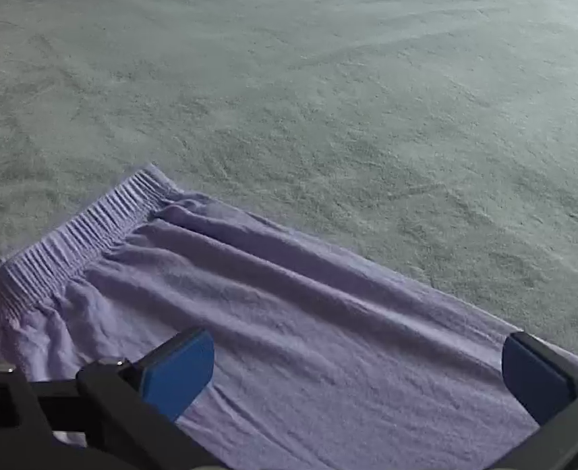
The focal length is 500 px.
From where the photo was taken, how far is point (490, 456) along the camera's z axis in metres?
0.155

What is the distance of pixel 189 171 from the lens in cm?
28.0

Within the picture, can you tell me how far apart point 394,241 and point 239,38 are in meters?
0.281

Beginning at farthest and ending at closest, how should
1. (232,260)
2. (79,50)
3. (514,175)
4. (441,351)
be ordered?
1. (79,50)
2. (514,175)
3. (232,260)
4. (441,351)

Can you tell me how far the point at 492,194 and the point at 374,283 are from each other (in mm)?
99

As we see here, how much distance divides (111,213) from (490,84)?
0.302 meters

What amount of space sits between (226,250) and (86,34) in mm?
370

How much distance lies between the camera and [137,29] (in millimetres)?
462

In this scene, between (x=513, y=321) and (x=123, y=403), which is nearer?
(x=123, y=403)

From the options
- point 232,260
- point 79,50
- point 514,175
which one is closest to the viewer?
point 232,260

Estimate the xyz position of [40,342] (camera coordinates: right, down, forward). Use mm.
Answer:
(-104, 44, 186)

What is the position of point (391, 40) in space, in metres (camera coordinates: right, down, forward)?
(0.090, -0.177, 0.426)

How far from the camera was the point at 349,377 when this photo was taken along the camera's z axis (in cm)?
18.3

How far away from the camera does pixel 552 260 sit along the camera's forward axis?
223mm

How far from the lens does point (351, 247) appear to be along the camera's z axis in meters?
0.234

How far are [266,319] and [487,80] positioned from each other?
0.941ft

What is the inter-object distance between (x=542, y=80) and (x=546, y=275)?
0.799 feet

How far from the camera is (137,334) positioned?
0.198 meters

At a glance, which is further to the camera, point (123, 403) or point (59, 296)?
point (59, 296)

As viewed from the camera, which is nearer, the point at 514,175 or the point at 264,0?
the point at 514,175

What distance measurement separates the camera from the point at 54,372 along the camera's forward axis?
0.582ft

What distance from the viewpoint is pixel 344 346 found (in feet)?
0.635

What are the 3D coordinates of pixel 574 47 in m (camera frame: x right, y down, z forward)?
(0.305, -0.204, 0.452)
